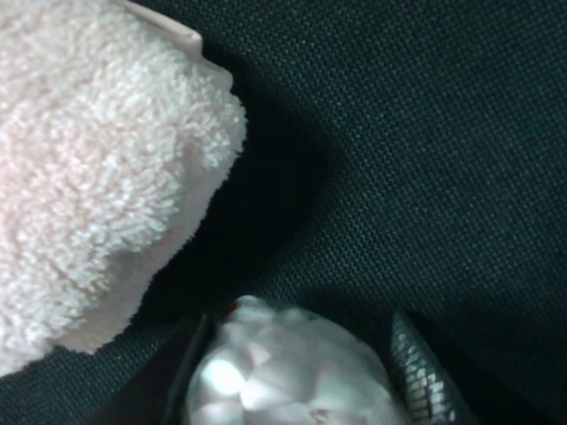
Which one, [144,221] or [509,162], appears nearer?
[144,221]

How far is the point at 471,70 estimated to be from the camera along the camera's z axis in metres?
0.16

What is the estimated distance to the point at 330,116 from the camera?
0.16 metres

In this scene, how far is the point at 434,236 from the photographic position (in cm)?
16.8

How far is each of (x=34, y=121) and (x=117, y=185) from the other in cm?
1.7

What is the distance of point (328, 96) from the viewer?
0.16 metres

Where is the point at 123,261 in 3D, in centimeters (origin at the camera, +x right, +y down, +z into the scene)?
(-3.1, 0.9, 10.5)

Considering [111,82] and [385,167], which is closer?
[111,82]

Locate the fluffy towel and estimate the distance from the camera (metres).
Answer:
(98, 177), 0.093 metres

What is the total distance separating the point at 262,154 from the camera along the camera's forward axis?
165mm

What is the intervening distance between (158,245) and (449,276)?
0.10m

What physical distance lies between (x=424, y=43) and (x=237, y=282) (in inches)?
3.65

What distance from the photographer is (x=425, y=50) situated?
15.9 centimetres

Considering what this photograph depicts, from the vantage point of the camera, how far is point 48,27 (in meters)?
0.10

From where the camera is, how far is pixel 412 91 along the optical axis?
0.16 m

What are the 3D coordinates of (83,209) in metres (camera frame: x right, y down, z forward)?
(-0.034, -0.001, 0.094)

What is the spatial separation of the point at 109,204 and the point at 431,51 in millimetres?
109
